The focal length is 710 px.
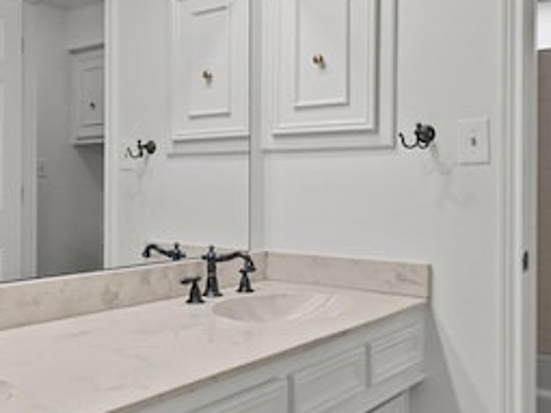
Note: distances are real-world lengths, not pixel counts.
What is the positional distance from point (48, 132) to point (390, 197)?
3.44 feet

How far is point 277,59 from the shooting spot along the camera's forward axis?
2413mm

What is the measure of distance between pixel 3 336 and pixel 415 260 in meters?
1.24

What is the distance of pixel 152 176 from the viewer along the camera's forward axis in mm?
2077

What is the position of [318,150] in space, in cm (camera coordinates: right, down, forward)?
(12, -18, 235)

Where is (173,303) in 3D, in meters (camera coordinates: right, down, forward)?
(-0.30, 0.28, 2.01)

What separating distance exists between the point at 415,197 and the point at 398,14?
1.80 feet

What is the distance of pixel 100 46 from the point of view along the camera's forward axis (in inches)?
74.4

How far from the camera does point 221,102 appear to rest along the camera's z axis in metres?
2.28

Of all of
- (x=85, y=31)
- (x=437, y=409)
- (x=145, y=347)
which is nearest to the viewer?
(x=145, y=347)

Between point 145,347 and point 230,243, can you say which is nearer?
point 145,347

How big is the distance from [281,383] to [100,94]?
3.09 ft

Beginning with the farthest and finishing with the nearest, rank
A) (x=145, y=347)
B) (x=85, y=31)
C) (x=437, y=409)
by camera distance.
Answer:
(x=437, y=409) → (x=85, y=31) → (x=145, y=347)

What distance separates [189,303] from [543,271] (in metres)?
2.27

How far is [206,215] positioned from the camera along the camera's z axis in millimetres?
2238

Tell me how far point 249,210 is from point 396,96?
1.90 ft

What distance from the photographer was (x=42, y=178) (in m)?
1.71

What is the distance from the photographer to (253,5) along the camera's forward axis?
2409 millimetres

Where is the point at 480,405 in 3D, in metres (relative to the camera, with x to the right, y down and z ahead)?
(0.55, 0.55, 2.11)

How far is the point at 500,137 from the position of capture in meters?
2.05

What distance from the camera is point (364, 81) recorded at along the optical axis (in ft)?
7.42

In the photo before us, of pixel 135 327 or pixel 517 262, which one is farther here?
pixel 517 262
